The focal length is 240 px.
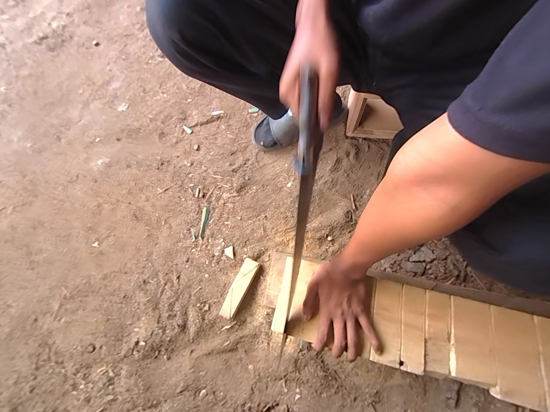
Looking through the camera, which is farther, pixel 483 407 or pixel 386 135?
pixel 386 135

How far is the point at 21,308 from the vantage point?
0.53 m

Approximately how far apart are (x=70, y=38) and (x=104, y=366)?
1.08 meters

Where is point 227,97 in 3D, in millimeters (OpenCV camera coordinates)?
(-146, -337, 729)

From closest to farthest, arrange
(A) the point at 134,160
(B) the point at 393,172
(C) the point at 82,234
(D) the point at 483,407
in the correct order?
(B) the point at 393,172, (D) the point at 483,407, (C) the point at 82,234, (A) the point at 134,160

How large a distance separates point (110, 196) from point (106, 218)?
0.208 feet

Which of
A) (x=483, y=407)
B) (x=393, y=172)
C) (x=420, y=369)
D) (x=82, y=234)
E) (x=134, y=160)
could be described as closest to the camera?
(x=393, y=172)

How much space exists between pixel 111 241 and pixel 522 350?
824mm

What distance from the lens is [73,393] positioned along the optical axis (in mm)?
469

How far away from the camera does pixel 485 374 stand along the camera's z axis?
1.159ft

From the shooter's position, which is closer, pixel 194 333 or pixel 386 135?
pixel 194 333

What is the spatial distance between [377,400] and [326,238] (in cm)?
31.4

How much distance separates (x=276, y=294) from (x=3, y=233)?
71.1 cm

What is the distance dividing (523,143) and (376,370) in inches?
19.12

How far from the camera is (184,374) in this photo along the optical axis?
47.3 centimetres

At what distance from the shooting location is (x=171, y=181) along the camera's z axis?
24.98 inches

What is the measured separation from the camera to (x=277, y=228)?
0.56 metres

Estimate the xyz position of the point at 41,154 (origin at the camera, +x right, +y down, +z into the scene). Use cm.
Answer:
(-67.9, -15.0, 68.4)

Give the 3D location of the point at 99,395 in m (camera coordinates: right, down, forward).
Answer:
(-0.345, 0.374, 0.463)

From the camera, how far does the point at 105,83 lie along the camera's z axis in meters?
0.77

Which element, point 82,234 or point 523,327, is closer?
point 523,327

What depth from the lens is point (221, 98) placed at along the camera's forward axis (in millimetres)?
726

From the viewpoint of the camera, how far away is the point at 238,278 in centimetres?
51.0
